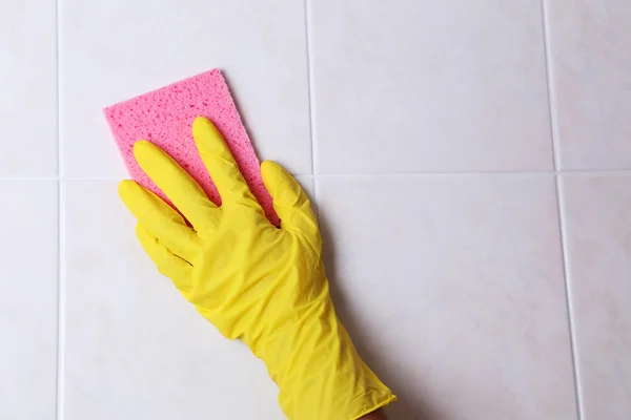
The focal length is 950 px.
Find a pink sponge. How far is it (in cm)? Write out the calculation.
Position in the image: (177, 132)
Edges: (107, 107), (259, 164)
Span in the image = √((259 − 107)² + (164 − 107)²) = 162 px
True span ≈ 13.0 cm
Distance from the camera = focal length × true span / span in the image = 950 × 13.0 / 162 = 76.2 cm
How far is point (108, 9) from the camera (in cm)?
76.5
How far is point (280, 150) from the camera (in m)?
0.770
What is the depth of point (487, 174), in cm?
79.4
